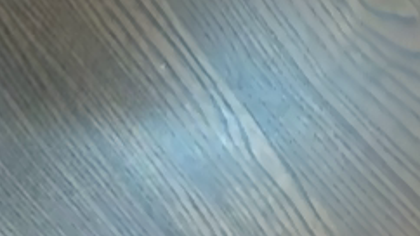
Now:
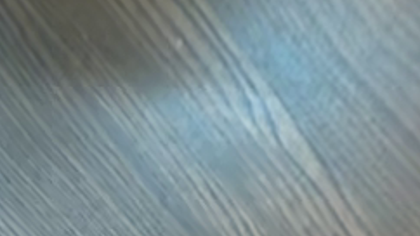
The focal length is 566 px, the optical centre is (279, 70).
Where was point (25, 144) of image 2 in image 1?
[24, 160]
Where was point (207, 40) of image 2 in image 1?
[188, 65]
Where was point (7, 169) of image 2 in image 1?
[7, 183]
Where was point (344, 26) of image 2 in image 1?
[308, 52]
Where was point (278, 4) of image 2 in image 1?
[250, 33]
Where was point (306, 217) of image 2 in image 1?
[279, 225]
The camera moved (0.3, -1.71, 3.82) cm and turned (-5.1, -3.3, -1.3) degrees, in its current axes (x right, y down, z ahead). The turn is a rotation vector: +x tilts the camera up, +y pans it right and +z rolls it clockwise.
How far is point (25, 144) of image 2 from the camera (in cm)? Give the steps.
Same point in image 1: (24, 160)
Lens distortion: small
Without the rotation = (24, 160) rotated by (5.1, 3.3, 1.3) degrees = (63, 102)
Shift in y = 102 - 144 = -42 px
Pixels from centre = 102 - 70 = 32 px
Depth = (focal length * move down - pixels from centre * move ahead) / shift = (566 * (-1.71) - 32 * 3.82) / (-42) = (-967.86 - 122.24) / (-42) = -1090.1 / (-42) = 26.0 cm
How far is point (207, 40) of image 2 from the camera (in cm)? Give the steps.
Same point in image 1: (188, 65)
Lens distortion: small
Without the rotation = (188, 65) rotated by (5.1, 3.3, 1.3) degrees = (222, 13)
Shift in y = 13 - 40 = -27 px
Pixels from centre = 13 - 70 = -57 px
Depth = (focal length * move down - pixels from centre * move ahead) / shift = (566 * (-1.71) - (-57) * 3.82) / (-27) = (-967.86 - (-217.74)) / (-27) = -750.12 / (-27) = 27.8 cm
